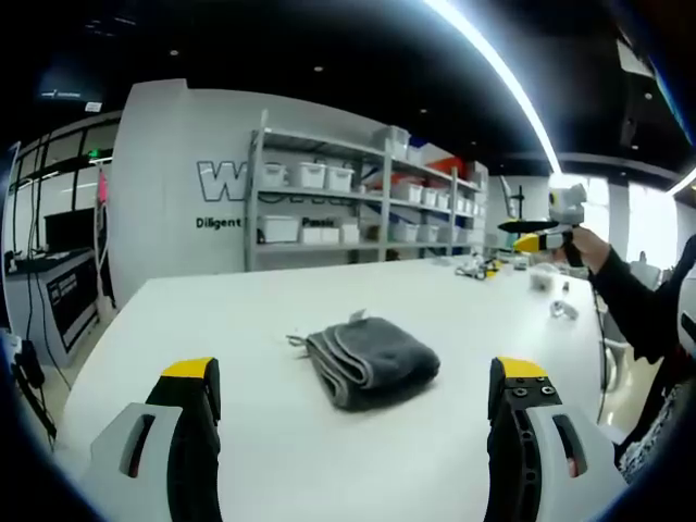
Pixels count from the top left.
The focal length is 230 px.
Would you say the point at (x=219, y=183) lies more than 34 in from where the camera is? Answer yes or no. yes
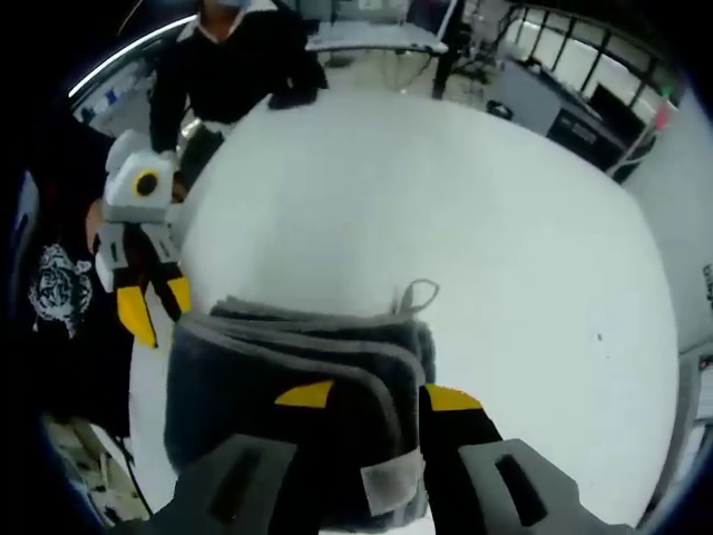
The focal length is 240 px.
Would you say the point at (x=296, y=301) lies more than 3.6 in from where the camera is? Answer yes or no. yes
